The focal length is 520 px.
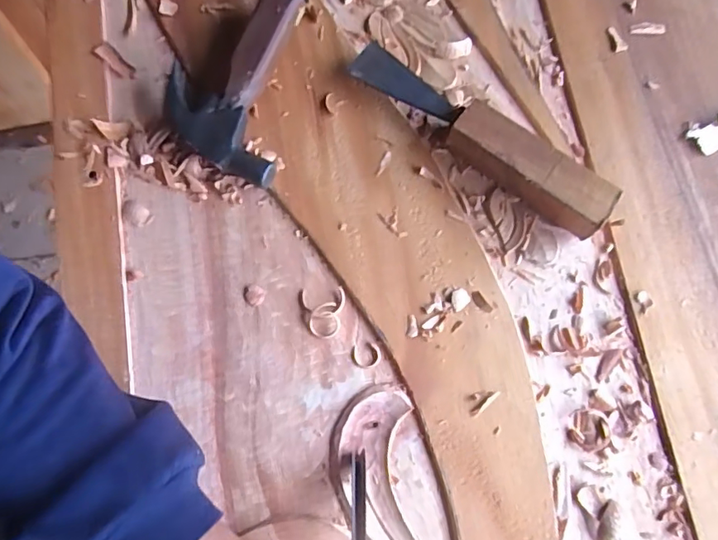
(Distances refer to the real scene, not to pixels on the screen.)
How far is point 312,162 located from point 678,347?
301 mm

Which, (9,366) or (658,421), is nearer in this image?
(9,366)

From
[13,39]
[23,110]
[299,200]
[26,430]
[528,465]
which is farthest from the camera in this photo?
[23,110]

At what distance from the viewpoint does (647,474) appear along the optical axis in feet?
1.19

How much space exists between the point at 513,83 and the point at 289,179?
199 mm

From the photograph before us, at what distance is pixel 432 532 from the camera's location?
352 mm

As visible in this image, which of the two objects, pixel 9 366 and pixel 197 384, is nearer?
pixel 9 366

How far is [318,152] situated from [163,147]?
0.12 meters

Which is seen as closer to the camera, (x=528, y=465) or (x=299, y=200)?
(x=528, y=465)

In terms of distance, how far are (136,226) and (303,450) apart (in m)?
0.20

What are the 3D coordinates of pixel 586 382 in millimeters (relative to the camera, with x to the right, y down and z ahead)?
(163, 80, 375)

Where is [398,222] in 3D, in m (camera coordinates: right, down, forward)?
(0.030, -0.036, 0.395)

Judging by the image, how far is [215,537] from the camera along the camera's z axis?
10.70 inches

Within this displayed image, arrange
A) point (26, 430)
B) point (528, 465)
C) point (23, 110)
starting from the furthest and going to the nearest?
point (23, 110), point (528, 465), point (26, 430)

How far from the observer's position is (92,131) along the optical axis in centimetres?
40.2

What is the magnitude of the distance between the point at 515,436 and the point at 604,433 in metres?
0.06

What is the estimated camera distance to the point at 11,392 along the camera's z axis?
26.1 centimetres

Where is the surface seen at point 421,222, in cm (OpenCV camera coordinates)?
(4.7, -3.6, 39.6)

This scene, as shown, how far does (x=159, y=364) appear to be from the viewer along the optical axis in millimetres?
369

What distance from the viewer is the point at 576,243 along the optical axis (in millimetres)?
397

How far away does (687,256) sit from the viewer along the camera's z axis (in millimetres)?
392

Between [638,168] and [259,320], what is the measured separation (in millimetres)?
313

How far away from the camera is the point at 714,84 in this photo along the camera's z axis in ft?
1.38
